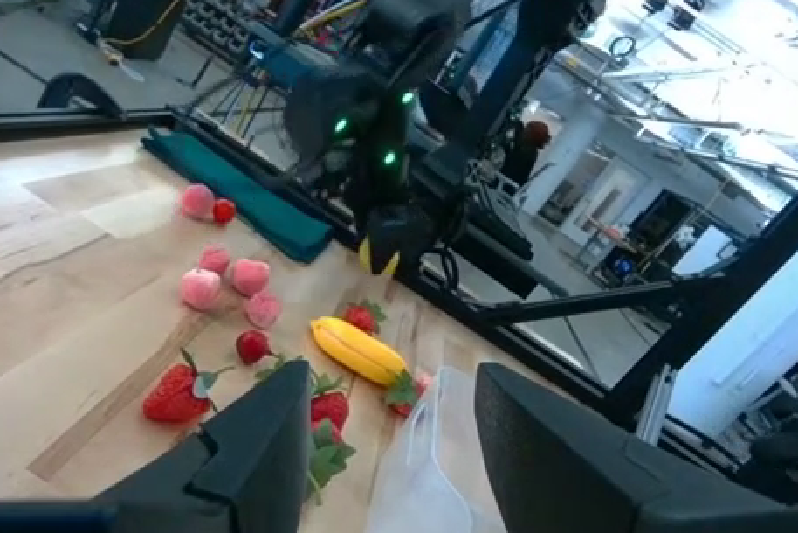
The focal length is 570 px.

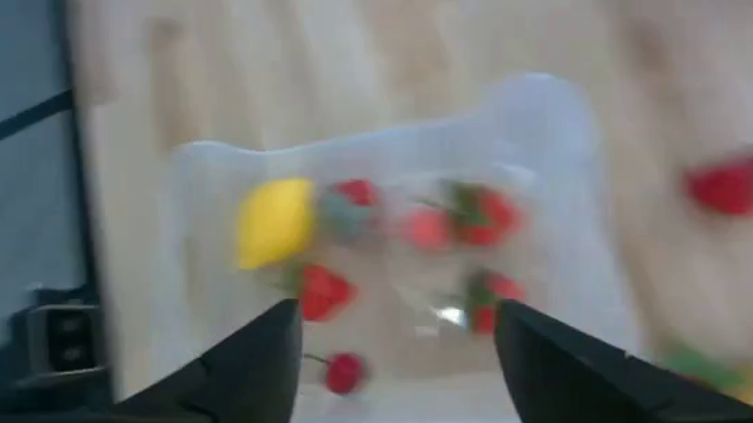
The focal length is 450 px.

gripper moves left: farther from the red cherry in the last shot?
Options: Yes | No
No

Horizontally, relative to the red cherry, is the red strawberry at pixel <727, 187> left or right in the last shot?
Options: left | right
right

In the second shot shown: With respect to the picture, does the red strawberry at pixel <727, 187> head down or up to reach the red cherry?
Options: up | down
down

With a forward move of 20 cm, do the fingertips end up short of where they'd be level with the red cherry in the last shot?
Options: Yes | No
No

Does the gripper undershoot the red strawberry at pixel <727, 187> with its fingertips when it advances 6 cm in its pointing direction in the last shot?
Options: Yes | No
Yes

